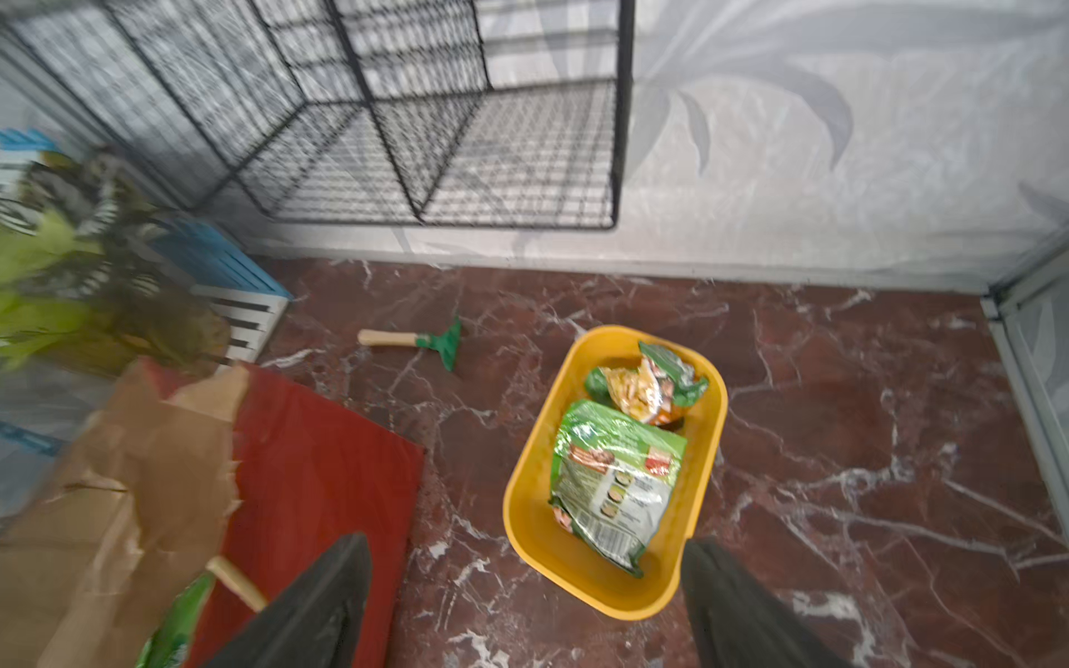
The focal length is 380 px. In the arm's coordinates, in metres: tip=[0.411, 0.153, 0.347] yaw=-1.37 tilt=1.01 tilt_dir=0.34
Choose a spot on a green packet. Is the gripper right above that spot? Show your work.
Green packet: pixel (618, 460)
Spot straight below the gripper: (592, 567)
Offset right in the image ≈ 0.035 m
Offset up in the image ≈ 0.093 m
Image right, in the arm's axes = (cos(yaw), sin(yaw)) = (cos(-1.37), sin(-1.37)) = (0.199, -0.980)
Image up, in the arm's axes = (-sin(yaw), cos(yaw)) = (0.980, 0.199)
Move = offset right × image right + offset up × image up = 0.035 × (0.199, -0.980) + 0.093 × (0.980, 0.199) = (0.098, -0.016) m
New position = tip + move = (0.411, 0.153) + (0.098, -0.016) = (0.509, 0.137) m
Distance to move = √(0.098² + (-0.016)²) = 0.099 m
Lined up (within 0.02 m)? 0.099 ≥ 0.02, so no
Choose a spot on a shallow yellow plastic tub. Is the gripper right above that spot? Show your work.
Shallow yellow plastic tub: pixel (562, 558)
Spot straight below the gripper: (592, 567)
Offset right in the image ≈ -0.028 m
Offset up in the image ≈ 0.007 m
Image right, in the arm's axes = (cos(yaw), sin(yaw)) = (cos(-1.37), sin(-1.37)) = (0.199, -0.980)
Image up, in the arm's axes = (-sin(yaw), cos(yaw)) = (0.980, 0.199)
Move = offset right × image right + offset up × image up = -0.028 × (0.199, -0.980) + 0.007 × (0.980, 0.199) = (0.001, 0.029) m
New position = tip + move = (0.411, 0.153) + (0.001, 0.029) = (0.412, 0.182) m
Distance to move = √(0.001² + 0.029²) = 0.029 m
Lined up (within 0.02 m)? 0.029 ≥ 0.02, so no
